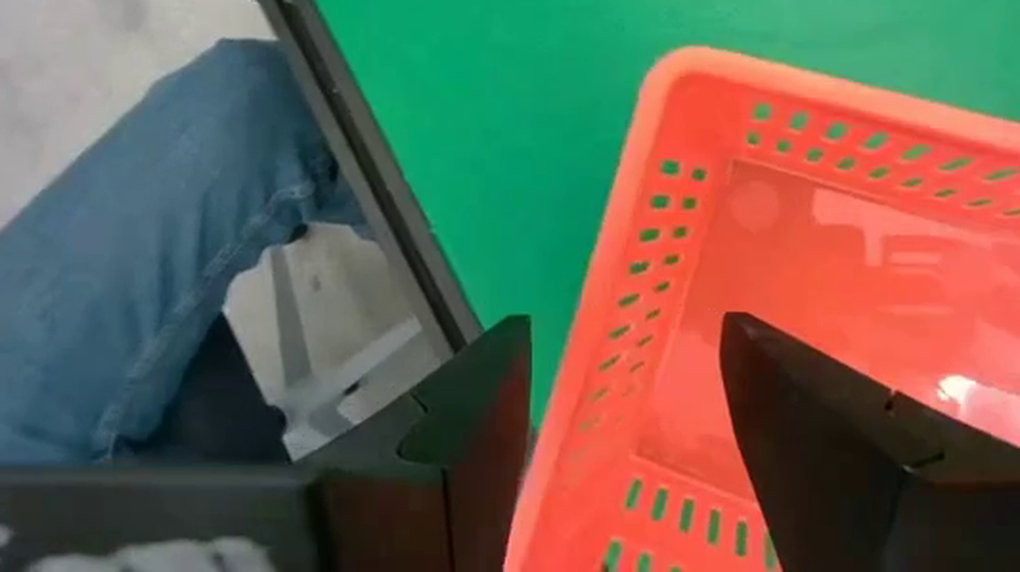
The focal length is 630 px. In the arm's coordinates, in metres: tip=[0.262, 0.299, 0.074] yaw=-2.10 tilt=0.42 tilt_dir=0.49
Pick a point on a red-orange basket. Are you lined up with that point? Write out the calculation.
Red-orange basket: at (938, 236)
Going straight down, the gripper lands at: (694, 267)
Error right in the picture ≈ 0.060 m
Error up in the picture ≈ 0.011 m
Picture right, in the arm's axes = (cos(yaw), sin(yaw)) = (cos(-2.10), sin(-2.10)) = (-0.505, -0.863)
Picture up, in the arm's axes = (-sin(yaw), cos(yaw)) = (0.863, -0.505)
Move = error right × picture right + error up × picture up = 0.060 × (-0.505, -0.863) + 0.011 × (0.863, -0.505) = (-0.021, -0.057) m
New position = tip + move = (0.262, 0.299) + (-0.021, -0.057) = (0.241, 0.242) m
Distance to move = √((-0.021)² + (-0.057)²) = 0.061 m
Lined up (within 0.02 m)? 0.061 ≥ 0.02, so no
